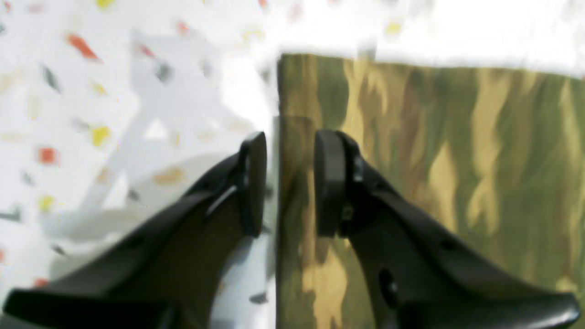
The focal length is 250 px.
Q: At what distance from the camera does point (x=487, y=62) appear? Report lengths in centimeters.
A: 15.1 centimeters
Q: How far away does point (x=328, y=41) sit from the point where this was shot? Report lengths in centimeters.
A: 14.3 centimeters
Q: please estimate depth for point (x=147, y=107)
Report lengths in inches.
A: 5.1 inches
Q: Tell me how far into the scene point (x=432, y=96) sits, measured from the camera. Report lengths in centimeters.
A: 14.6 centimeters
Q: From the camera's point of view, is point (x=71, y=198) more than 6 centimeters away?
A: yes
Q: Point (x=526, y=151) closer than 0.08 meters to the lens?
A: no
